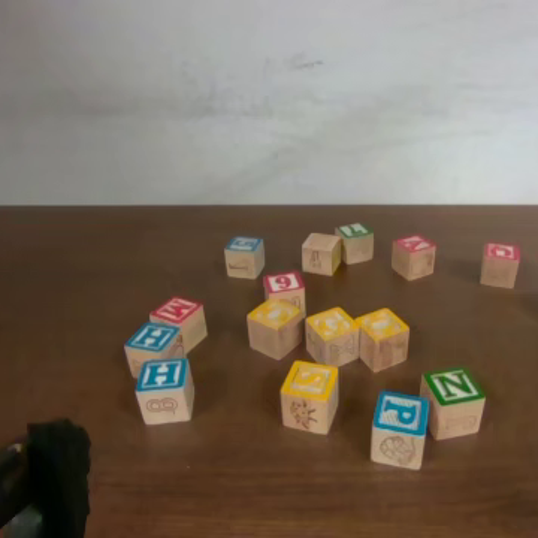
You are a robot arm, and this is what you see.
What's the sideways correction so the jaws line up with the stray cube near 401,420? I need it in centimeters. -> 4.3 cm to the right
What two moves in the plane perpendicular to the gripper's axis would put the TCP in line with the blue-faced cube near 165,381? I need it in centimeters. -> 10.2 cm to the left and 12.6 cm down
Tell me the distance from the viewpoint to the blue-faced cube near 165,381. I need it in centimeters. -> 30.6 cm
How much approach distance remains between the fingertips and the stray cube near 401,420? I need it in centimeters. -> 14.1 cm
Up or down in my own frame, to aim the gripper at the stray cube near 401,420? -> down
